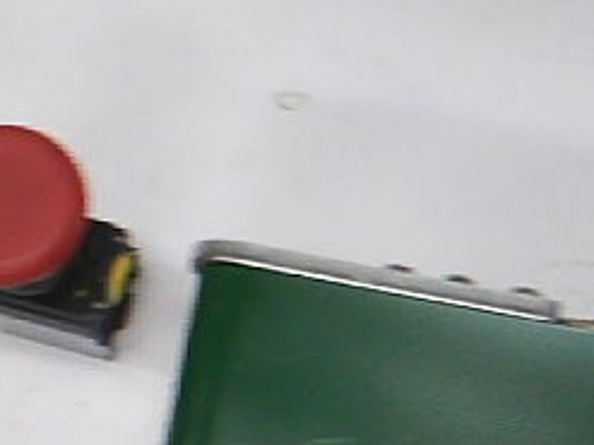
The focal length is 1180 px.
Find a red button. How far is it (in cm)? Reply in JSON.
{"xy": [6, 198], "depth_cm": 25.8}
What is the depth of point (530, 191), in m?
0.334
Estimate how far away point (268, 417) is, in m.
0.248
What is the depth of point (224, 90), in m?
0.347
